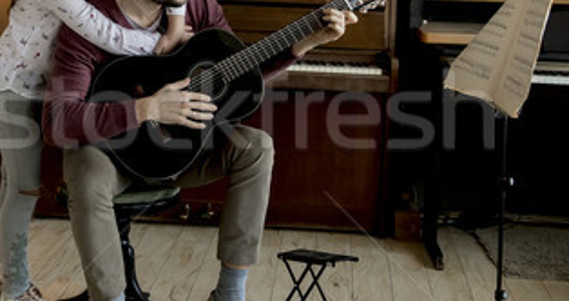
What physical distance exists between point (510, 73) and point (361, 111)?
1.61 metres

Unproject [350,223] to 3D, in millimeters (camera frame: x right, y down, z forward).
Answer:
(232, 258, 4038)

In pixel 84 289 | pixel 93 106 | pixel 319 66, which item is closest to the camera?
pixel 93 106

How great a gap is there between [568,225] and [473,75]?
6.44 feet

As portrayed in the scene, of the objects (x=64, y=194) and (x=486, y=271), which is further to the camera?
(x=486, y=271)

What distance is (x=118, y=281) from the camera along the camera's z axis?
8.90 ft

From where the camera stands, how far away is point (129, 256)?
2981 mm

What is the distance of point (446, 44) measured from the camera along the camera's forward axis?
3651 millimetres

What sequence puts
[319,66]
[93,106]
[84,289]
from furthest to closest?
[319,66]
[84,289]
[93,106]

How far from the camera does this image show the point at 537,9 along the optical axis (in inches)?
89.2

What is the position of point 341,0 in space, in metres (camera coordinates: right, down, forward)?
(0.14, -0.37, 2.82)

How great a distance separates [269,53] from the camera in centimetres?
282

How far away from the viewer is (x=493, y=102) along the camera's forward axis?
2353 mm

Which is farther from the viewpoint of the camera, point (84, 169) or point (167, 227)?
point (167, 227)

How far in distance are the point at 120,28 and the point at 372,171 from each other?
144 cm

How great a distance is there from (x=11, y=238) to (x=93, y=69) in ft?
1.75

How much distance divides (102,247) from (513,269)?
5.01ft

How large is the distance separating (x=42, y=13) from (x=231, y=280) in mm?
823

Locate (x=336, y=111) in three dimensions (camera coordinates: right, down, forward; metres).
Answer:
(0.18, -0.13, 3.92)

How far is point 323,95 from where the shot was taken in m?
3.89

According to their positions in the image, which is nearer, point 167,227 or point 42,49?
point 42,49

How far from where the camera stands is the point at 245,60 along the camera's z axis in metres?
2.79

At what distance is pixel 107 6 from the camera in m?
2.86
